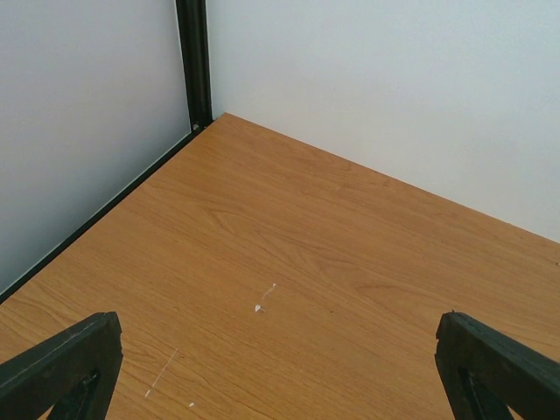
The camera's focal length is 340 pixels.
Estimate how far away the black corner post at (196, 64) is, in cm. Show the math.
Actual size ≈ 3.7 cm
Edge pixels: (184, 66), (208, 64)
Size in pixels = √((208 - 184)² + (66 - 64)²) = 24 px
Depth = focal length · actual size / size in pixels = 340 · 3.7 / 24 = 52.4 cm
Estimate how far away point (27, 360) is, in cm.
6.5
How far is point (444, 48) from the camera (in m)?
0.377
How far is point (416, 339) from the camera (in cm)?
35.4
